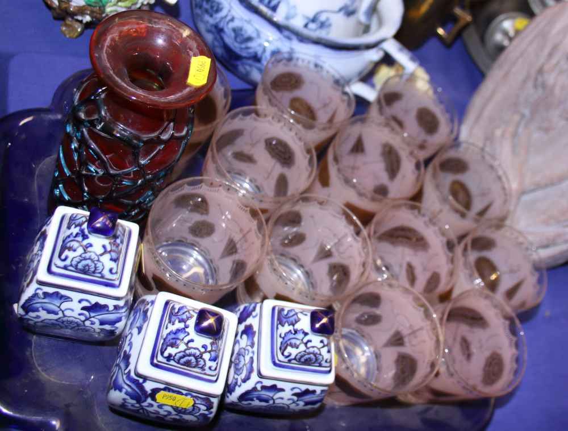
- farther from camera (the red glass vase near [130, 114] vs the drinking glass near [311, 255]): The drinking glass
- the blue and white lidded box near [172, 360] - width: 0.085 m
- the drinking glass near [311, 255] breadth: 0.095 m
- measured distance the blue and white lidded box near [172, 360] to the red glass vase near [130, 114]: 0.167 m
